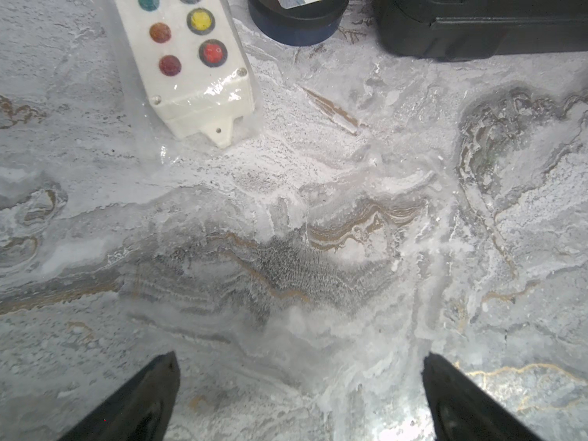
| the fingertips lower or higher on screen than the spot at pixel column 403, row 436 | Higher. |
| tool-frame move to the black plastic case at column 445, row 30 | 9.8 cm to the right, 11.6 cm up and 14.9 cm forward. |
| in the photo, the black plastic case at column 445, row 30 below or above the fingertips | Above. |
